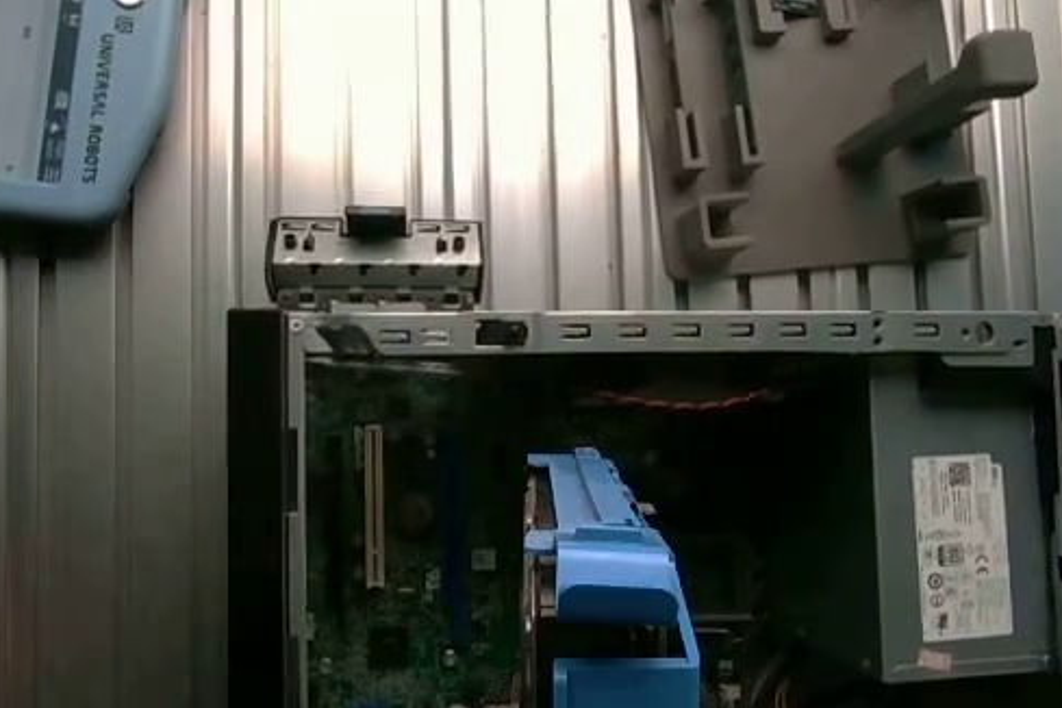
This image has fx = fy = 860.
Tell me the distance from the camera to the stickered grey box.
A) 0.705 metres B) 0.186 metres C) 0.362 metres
C)

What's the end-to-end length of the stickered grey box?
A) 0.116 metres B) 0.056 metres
A)

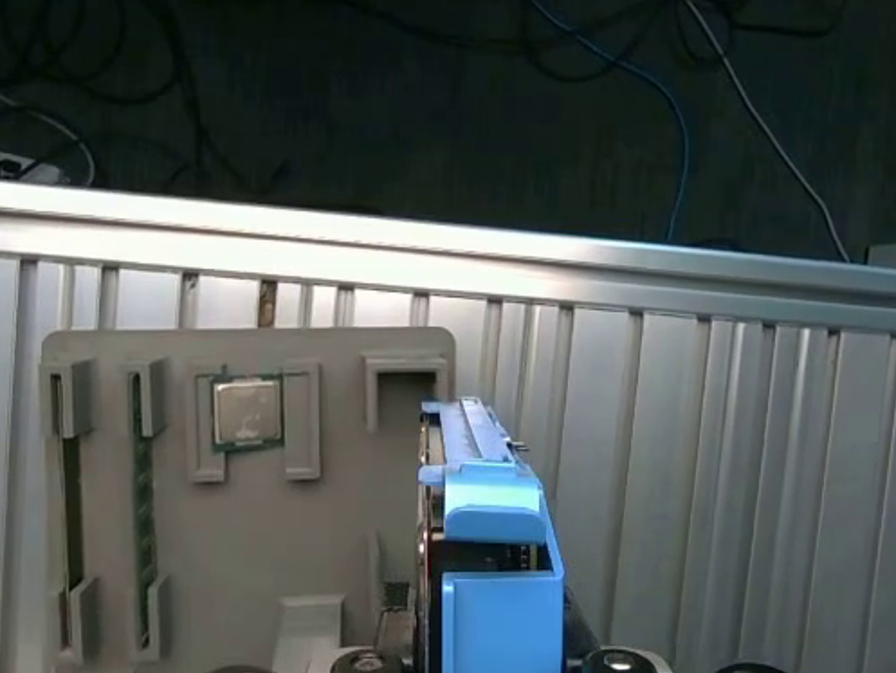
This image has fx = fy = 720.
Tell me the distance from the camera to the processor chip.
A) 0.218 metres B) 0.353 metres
B)

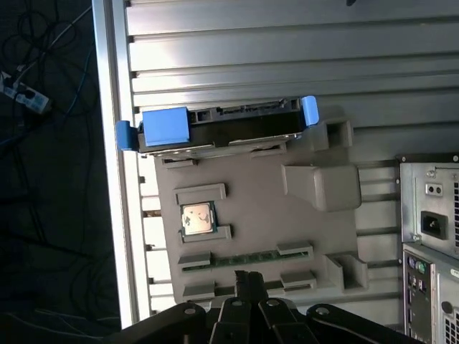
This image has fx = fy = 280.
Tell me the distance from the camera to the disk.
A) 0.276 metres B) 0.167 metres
B)

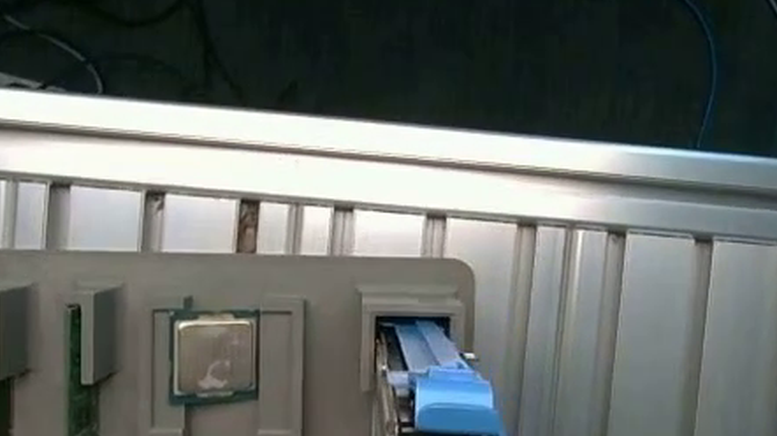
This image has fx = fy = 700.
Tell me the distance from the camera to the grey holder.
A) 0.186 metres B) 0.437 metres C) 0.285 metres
C)

